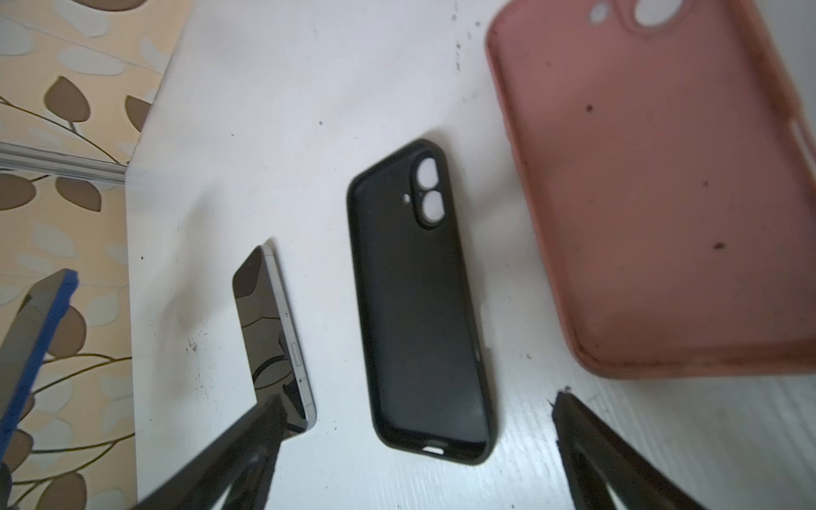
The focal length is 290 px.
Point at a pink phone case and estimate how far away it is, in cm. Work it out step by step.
Pixel: (658, 135)
Opposite edges: (648, 28), (659, 376)
Span in the image = √((659 - 648)² + (376 - 28)²) = 348 px
Real span ≈ 11.5 cm
Distance from the camera = focal length × real span / span in the image = 290 × 11.5 / 348 = 9.6 cm
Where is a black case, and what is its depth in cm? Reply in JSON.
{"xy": [429, 397], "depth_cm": 15.1}
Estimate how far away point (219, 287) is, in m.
0.323
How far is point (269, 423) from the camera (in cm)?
8.6
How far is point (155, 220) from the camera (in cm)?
48.8
